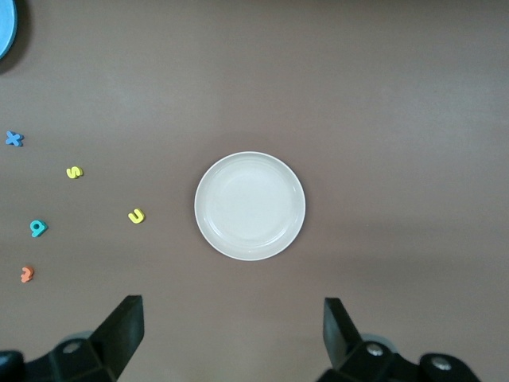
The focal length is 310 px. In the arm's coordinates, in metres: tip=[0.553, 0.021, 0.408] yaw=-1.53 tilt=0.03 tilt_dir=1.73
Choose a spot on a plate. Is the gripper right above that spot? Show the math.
Plate: pixel (250, 200)
Spot straight below the gripper: (255, 198)
Error right in the image: about -0.009 m
Error up in the image: about -0.005 m
Image right, in the arm's axes = (cos(yaw), sin(yaw)) = (cos(-1.53), sin(-1.53)) = (0.041, -0.999)
Image up, in the arm's axes = (-sin(yaw), cos(yaw)) = (0.999, 0.041)
Move = error right * image right + error up * image up = -0.009 * (0.041, -0.999) + (-0.005) * (0.999, 0.041) = (-0.005, 0.009) m
Goal = tip + move = (0.553, 0.021) + (-0.005, 0.009) = (0.548, 0.030) m
Distance to move = sqrt((-0.005)^2 + 0.009^2) = 0.010 m
Lined up (within 0.02 m)? 0.010 < 0.02, so yes
